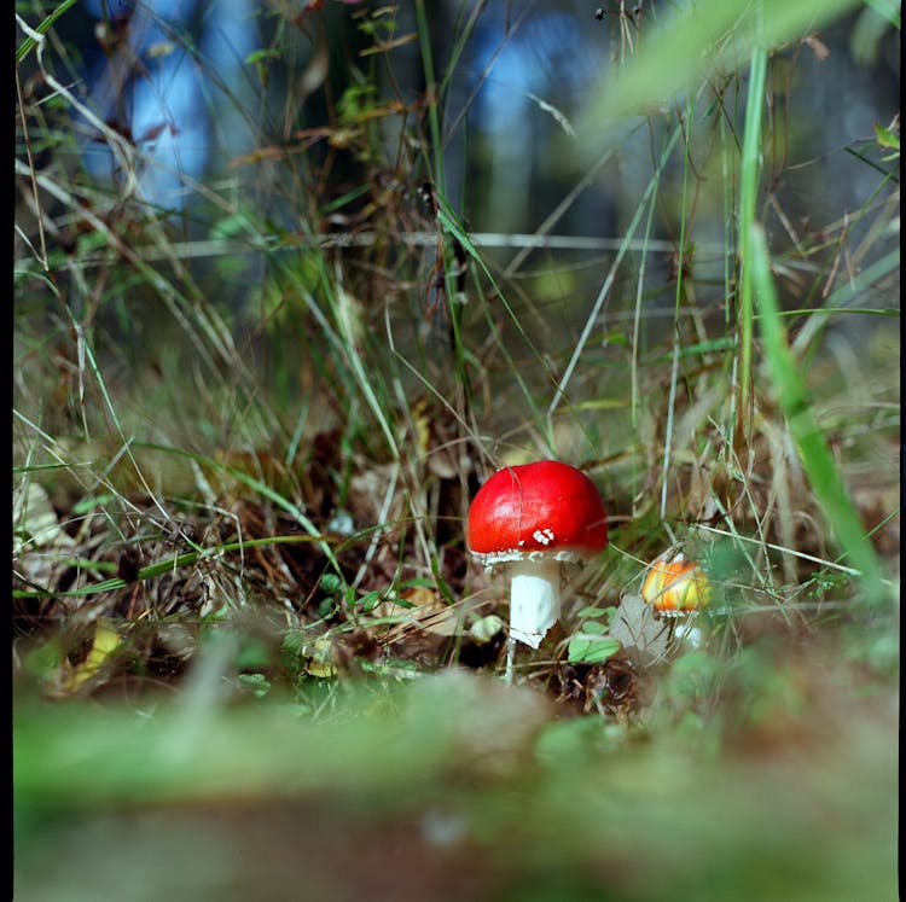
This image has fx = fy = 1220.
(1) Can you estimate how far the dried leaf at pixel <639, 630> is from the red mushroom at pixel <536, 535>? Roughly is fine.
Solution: 7 centimetres
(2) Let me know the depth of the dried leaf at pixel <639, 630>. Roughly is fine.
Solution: 59 centimetres
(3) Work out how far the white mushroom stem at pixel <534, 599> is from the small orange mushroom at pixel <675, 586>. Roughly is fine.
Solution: 8 centimetres
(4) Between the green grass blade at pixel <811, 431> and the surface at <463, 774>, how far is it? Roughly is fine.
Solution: 18 centimetres
